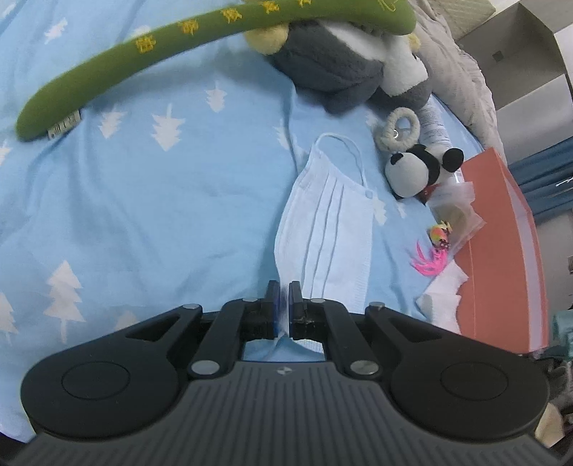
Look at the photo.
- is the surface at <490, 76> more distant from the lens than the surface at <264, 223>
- Yes.
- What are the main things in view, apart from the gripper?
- face mask, plush toys, green curved strip, pinkish box, clear plastic, patterned blue sheet
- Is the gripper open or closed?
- closed
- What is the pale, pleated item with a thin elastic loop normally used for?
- covering the nose and mouth
